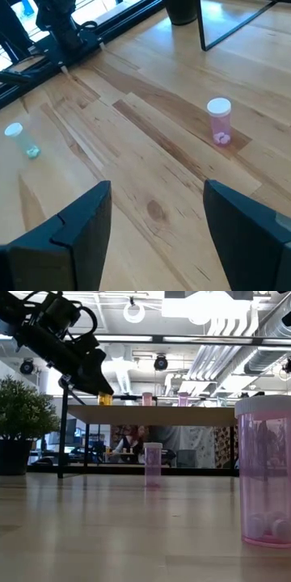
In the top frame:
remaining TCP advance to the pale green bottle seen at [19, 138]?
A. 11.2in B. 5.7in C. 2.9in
A.
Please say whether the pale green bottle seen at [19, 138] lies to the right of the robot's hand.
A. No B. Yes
A.
